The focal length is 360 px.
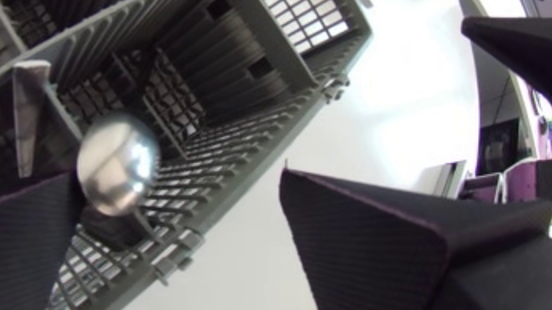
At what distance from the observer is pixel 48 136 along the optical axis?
4.24 inches

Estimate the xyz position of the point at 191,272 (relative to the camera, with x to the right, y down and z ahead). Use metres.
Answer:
(-0.053, 0.082, 0.234)

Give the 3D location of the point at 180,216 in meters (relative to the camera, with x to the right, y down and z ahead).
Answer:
(-0.032, 0.022, 0.122)

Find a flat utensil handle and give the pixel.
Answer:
(29, 122)

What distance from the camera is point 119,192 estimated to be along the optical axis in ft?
0.328

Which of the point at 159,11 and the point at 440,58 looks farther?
the point at 440,58

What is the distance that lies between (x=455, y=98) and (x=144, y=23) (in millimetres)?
574

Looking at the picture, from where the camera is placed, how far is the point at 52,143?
109 mm

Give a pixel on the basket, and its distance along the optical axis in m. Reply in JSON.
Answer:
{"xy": [213, 15], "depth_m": 0.167}

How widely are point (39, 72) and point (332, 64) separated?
13.9 cm

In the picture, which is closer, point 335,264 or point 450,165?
point 335,264

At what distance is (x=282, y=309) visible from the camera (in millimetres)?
284

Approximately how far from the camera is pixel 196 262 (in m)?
0.237

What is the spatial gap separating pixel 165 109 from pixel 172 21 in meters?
0.054

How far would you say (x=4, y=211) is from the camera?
53mm

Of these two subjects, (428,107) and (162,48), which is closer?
(162,48)

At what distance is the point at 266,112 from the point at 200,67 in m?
0.048

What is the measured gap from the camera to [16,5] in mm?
162

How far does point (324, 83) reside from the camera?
16.7 cm
